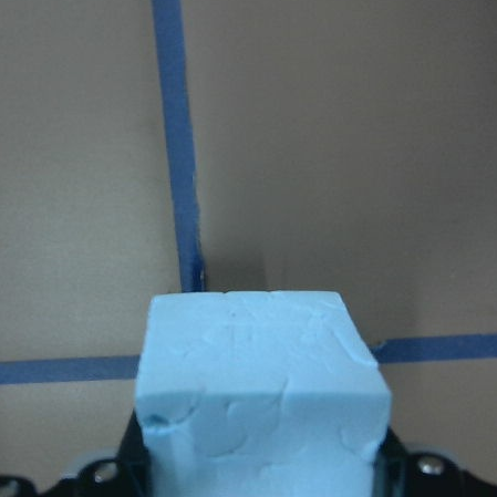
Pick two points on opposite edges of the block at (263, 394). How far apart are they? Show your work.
Actual size ≈ 5.6 cm
Edge pixels: (135, 394), (389, 394)
Apparent size = 389 - 135 = 254 px
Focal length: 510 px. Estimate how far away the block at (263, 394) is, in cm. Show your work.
Distance from the camera = focal length · actual size / apparent size = 510 · 5.6 / 254 = 11.2 cm
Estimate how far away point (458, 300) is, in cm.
19.0
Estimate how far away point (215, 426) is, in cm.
11.7
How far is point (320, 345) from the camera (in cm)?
13.3
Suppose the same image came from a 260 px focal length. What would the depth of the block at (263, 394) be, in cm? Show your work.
Distance from the camera = focal length · actual size / apparent size = 260 · 5.6 / 254 = 5.7 cm
